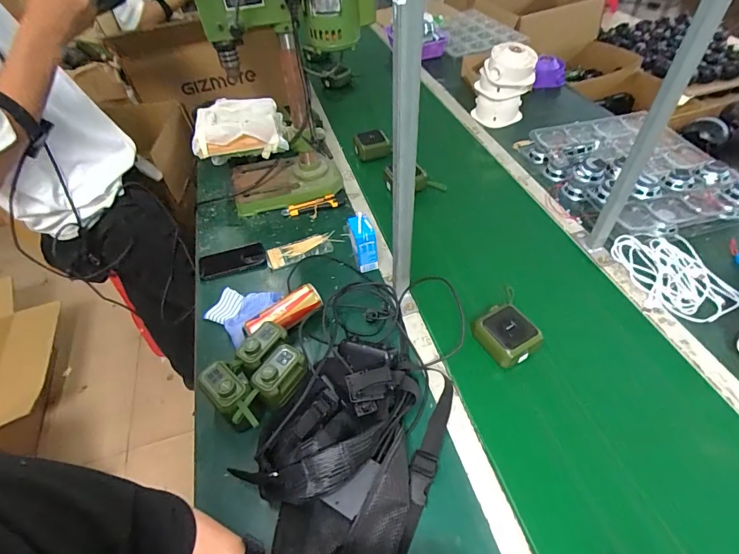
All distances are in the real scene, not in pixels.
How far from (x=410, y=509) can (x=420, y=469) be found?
56mm

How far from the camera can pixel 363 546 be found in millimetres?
510

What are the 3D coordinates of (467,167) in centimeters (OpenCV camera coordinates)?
(31.7, -35.6, 128.1)

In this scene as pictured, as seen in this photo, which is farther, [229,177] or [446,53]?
[446,53]

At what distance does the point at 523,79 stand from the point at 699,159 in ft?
1.617

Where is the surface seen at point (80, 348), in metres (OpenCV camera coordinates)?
(-1.209, 0.300, 1.652)

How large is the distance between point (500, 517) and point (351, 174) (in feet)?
2.928

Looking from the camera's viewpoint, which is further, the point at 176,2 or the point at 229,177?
the point at 176,2

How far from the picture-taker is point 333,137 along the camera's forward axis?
1.243 m

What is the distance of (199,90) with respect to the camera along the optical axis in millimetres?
1350

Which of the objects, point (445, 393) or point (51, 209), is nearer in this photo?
point (445, 393)

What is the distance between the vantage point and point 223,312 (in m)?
0.808

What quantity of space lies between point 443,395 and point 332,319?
10.32 inches

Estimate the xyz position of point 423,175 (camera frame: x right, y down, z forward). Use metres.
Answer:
(0.136, -0.257, 0.998)

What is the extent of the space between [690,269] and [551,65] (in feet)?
2.976

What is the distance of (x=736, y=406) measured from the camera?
24.61 inches

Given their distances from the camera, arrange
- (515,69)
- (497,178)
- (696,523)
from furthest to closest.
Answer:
(497,178) → (515,69) → (696,523)

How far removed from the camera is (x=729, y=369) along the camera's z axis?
668 millimetres

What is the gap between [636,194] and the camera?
0.891 metres

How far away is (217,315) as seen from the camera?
31.59 inches

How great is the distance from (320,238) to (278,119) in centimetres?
33.9

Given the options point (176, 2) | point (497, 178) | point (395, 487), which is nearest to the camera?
point (395, 487)

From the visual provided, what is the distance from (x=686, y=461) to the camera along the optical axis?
2.468 ft
